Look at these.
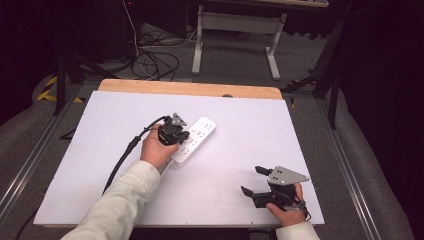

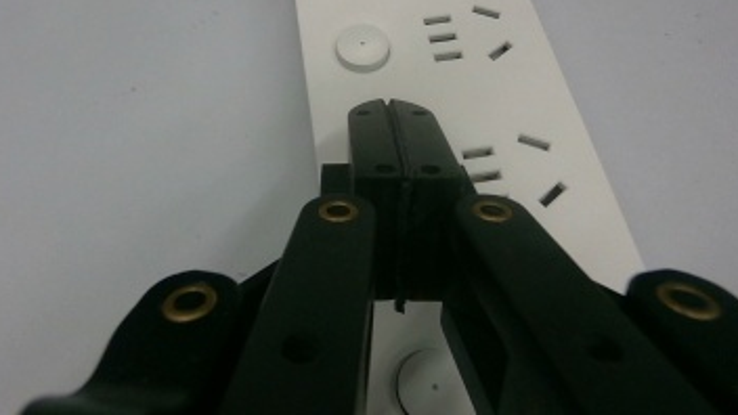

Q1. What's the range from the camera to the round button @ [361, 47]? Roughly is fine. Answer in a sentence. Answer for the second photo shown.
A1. The round button @ [361, 47] sits 13 centimeters from the camera.

